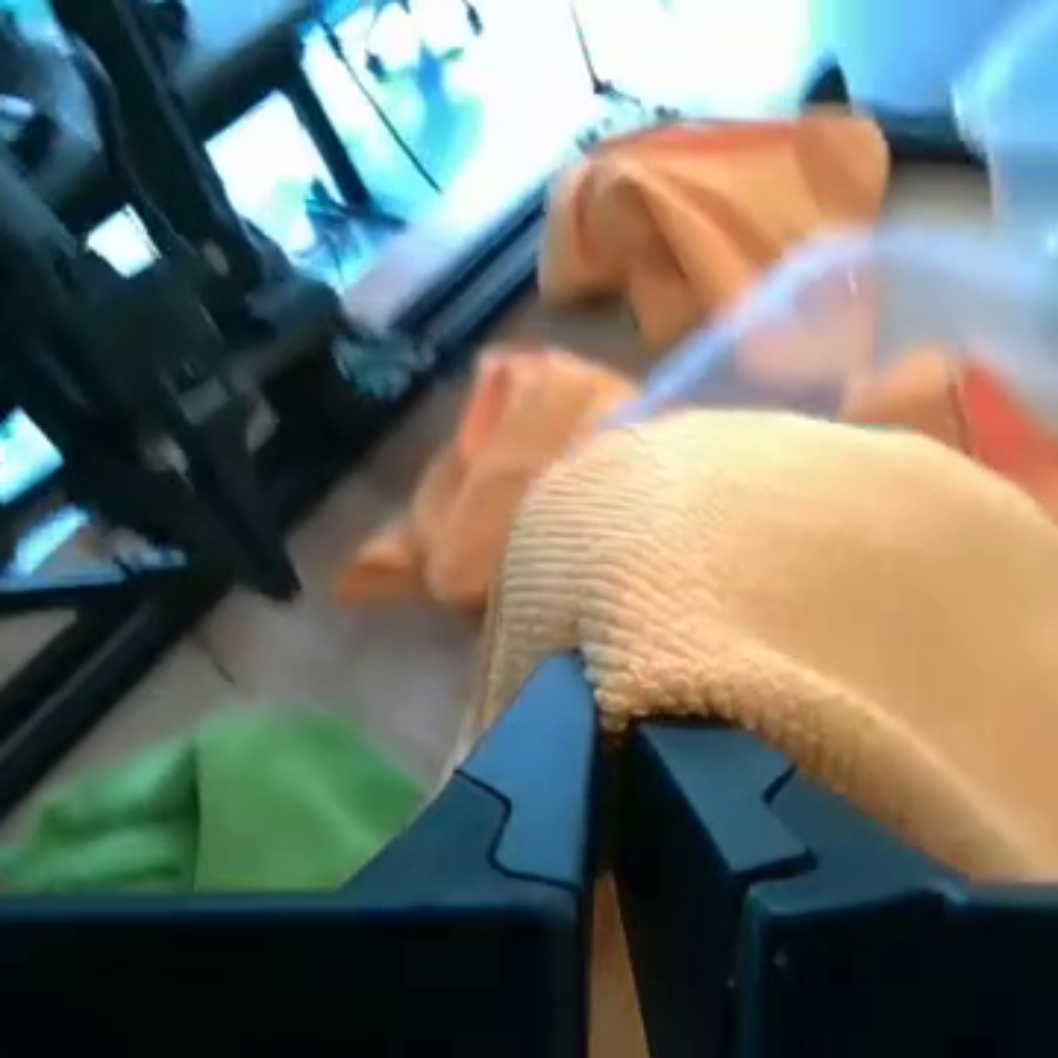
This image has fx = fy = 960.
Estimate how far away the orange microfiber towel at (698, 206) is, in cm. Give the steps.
Actual size ≈ 22.2 cm
Edge pixels: (547, 298), (849, 115)
Apparent size = √((849 − 547)² + (298 − 115)²) = 353 px
Distance = focal length × actual size / apparent size = 960 × 22.2 / 353 = 60.4 cm
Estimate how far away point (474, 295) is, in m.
0.71
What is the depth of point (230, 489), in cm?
36.6
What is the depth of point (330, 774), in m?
0.48
